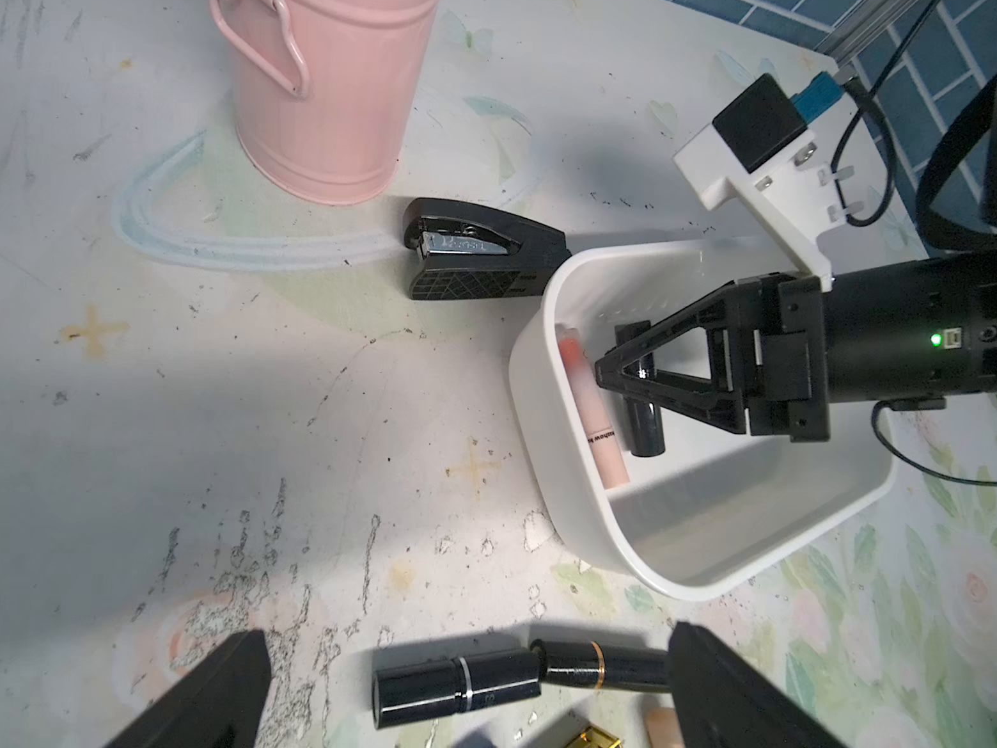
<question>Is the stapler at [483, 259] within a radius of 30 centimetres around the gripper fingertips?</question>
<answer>Yes.</answer>
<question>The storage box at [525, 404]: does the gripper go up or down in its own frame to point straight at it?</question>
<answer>It's down in the gripper's frame.</answer>
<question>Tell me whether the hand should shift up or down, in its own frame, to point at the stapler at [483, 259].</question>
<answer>Move the gripper up.</answer>
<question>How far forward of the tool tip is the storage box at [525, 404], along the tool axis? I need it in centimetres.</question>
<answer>Something like 14.4 centimetres.</answer>
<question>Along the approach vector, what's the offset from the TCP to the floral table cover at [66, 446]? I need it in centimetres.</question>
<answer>8.6 centimetres from the fingertips.</answer>
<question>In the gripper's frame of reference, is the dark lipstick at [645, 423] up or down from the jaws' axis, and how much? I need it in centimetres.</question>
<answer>It's 4.7 centimetres down in the gripper's frame.</answer>
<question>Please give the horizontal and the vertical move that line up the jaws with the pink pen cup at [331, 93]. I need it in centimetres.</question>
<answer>Shift it 5.8 centimetres left and 11.2 centimetres up.</answer>
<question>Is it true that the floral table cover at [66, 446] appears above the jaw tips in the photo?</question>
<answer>Yes.</answer>
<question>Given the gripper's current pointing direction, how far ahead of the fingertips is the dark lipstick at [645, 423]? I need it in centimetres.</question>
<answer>The dark lipstick at [645, 423]: 16.4 centimetres.</answer>
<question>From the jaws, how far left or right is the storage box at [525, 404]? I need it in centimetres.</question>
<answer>About 3.2 centimetres right.</answer>
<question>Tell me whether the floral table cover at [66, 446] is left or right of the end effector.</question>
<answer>My answer: left.</answer>
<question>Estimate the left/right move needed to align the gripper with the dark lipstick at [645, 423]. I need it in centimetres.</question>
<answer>Approximately 11.0 centimetres right.</answer>
